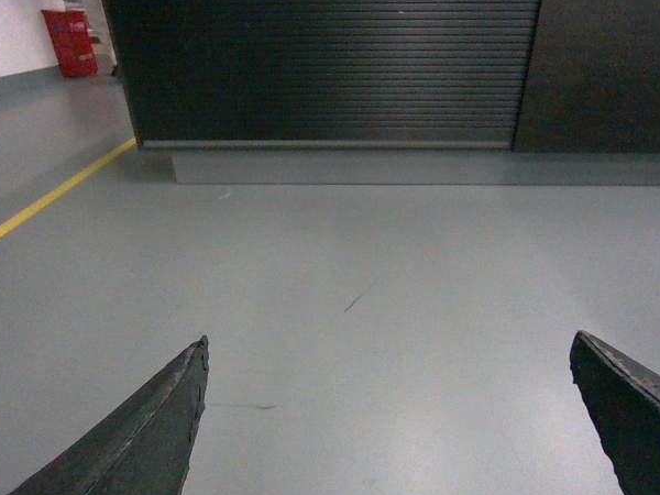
How far does the camera sit from the spot at pixel [136, 447]? Roughly is fine. Use a full sentence.
=> The spot at pixel [136, 447] has a depth from the camera of 7 centimetres.
From this vantage point, how far off is the spot at pixel [417, 34]? Roughly is fine. Use a full sentence.
=> The photo places the spot at pixel [417, 34] at a depth of 136 centimetres.
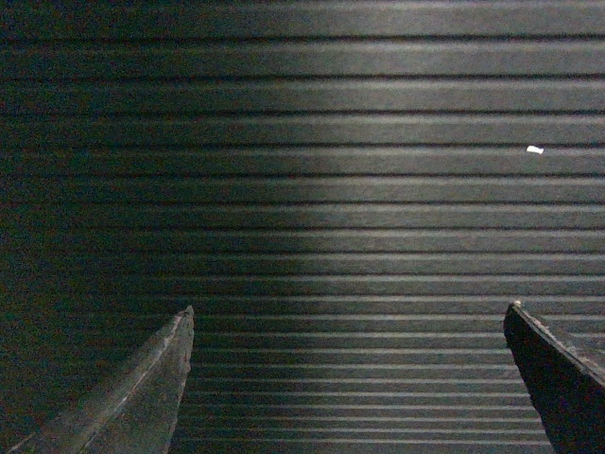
How far does the camera sit from the spot at pixel [139, 293]? Roughly is fine. Use a full sentence.
=> The spot at pixel [139, 293] has a depth from the camera of 34 centimetres.
From this vantage point, how far off is the spot at pixel [169, 172]? Roughly is fine. Use a full sentence.
=> The photo places the spot at pixel [169, 172] at a depth of 28 centimetres.
